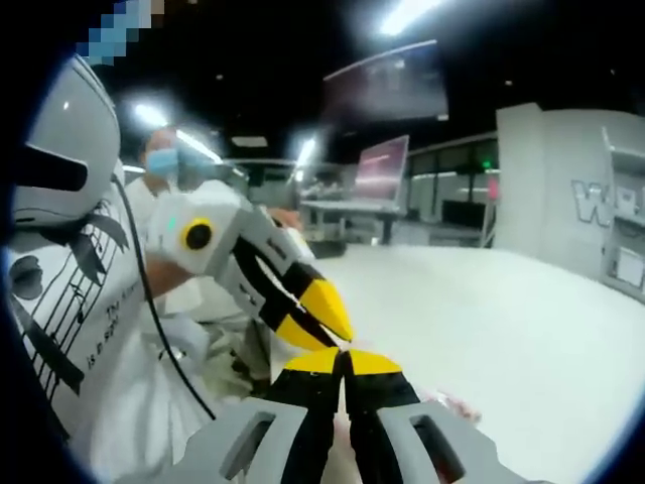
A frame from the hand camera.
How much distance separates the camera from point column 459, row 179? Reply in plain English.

About 322.3 cm.

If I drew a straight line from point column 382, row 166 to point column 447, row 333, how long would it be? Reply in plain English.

My estimate is 65.8 cm.

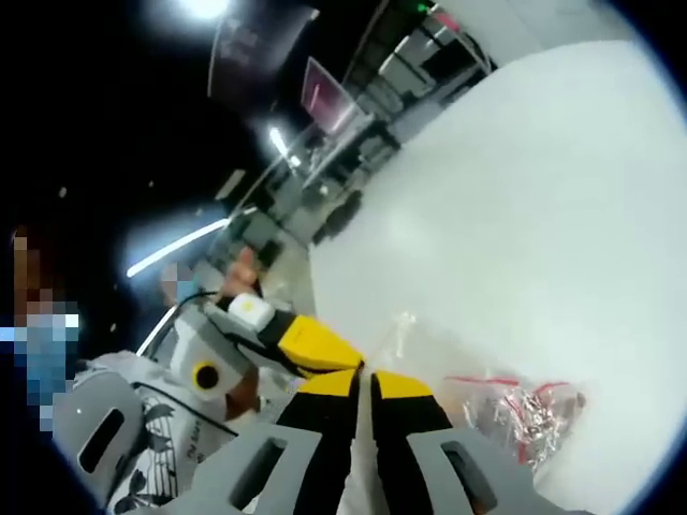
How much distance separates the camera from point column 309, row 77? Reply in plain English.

About 48.7 cm.

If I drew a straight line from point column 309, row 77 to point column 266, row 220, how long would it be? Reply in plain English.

My estimate is 375.7 cm.

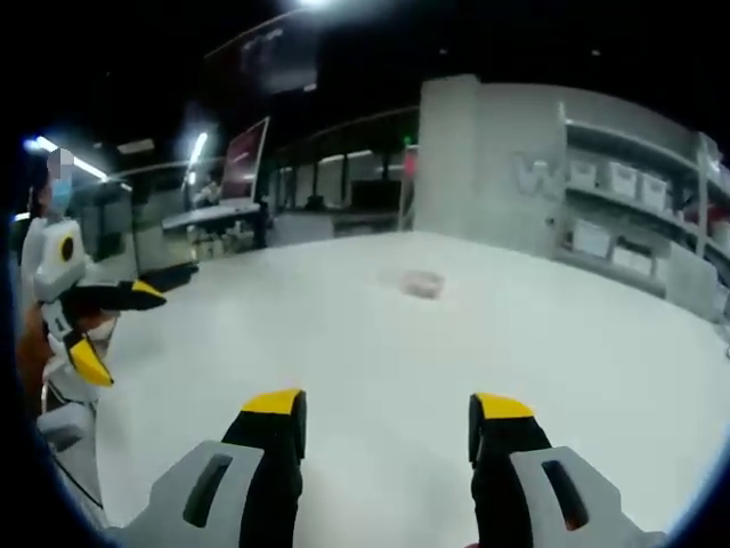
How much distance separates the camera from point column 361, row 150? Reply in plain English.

About 318.8 cm.

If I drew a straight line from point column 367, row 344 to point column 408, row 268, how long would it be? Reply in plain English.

My estimate is 30.9 cm.

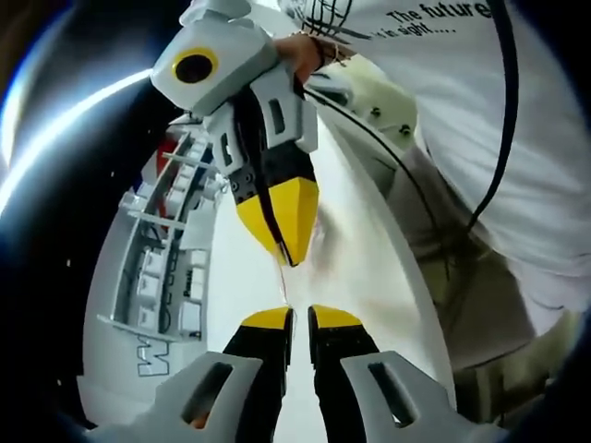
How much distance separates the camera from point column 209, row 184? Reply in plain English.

About 325.7 cm.

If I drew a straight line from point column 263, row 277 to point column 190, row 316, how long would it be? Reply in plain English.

My estimate is 240.9 cm.

